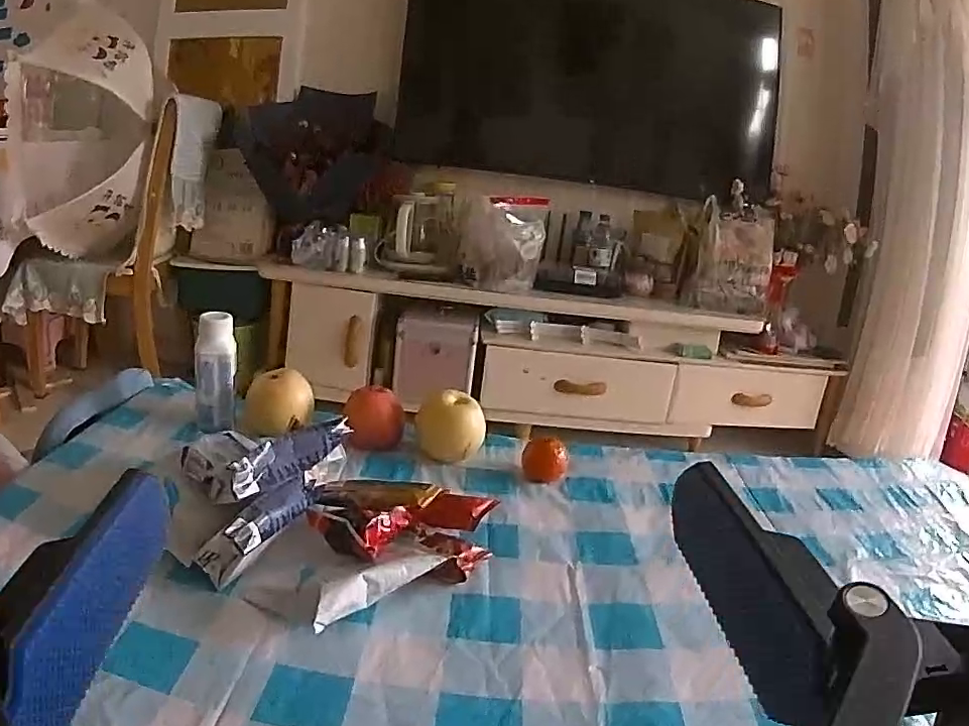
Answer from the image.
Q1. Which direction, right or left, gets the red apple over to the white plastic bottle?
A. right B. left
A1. B. left

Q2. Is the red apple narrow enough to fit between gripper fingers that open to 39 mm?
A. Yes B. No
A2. B. No

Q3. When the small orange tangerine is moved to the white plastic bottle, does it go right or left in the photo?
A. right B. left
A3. B. left

